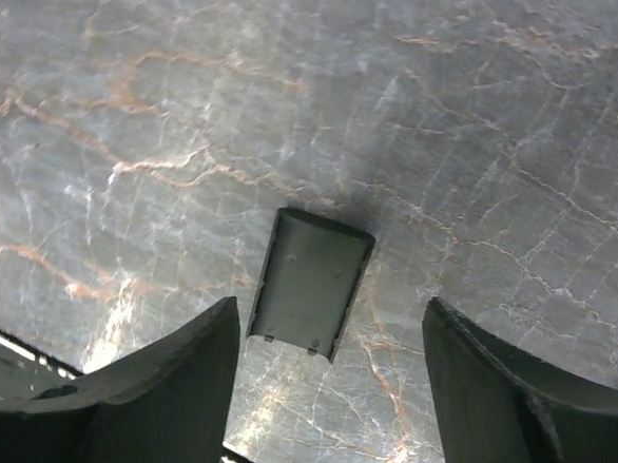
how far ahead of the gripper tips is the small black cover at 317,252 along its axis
approx. 35 mm

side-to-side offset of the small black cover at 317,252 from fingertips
left: 6 mm

